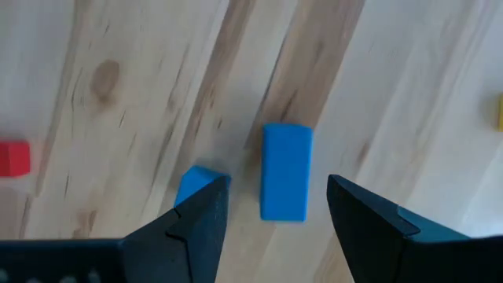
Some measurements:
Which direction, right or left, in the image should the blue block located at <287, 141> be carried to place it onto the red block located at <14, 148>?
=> Left
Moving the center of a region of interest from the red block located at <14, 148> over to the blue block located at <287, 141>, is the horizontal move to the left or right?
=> Right
